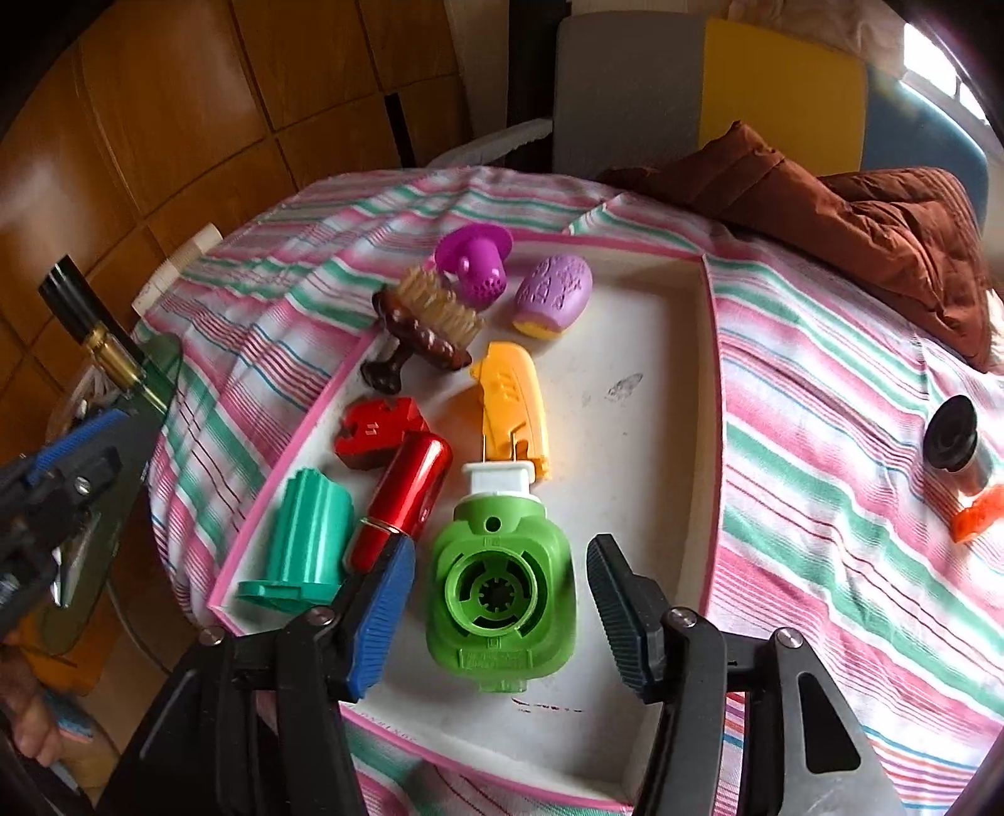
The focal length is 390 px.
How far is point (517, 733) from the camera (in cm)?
11.5
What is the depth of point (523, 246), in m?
0.260
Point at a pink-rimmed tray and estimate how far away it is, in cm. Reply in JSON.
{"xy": [713, 402], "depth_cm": 15.7}
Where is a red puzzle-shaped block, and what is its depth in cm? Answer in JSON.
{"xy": [377, 434], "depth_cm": 18.4}
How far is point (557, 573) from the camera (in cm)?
11.4
